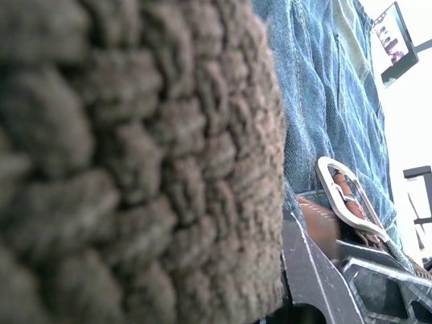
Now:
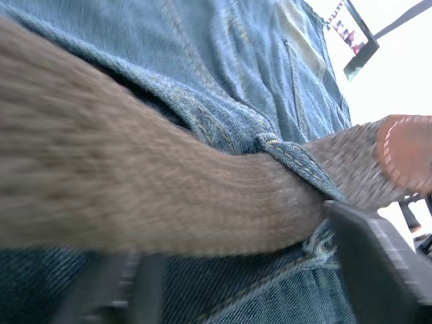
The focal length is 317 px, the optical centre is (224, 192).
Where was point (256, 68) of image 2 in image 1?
[310, 57]
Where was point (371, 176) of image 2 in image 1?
moved
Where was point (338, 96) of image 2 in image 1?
[376, 102]
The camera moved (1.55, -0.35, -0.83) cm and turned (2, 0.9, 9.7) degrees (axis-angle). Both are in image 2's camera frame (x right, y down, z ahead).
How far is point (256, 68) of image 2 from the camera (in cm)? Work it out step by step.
In image 1: (310, 57)
Lens distortion: small
Corrected for the turn = (310, 57) rotated by (-2, -0.9, -9.7) degrees = (281, 58)
Shift in x = 281 − 256 = 25 px
Pixels from centre = 281 − 224 = 57 px
Depth = (focal length × move right − pixels from centre × move ahead) / shift = (317 × 1.55 − 57 × (-0.83)) / 25 = (491.35 − (-47.31)) / 25 = 538.66 / 25 = 21.5 cm
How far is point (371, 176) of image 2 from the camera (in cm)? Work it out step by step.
In image 1: it moved, so can't triangulate
Estimated depth ≈ 12.9 cm
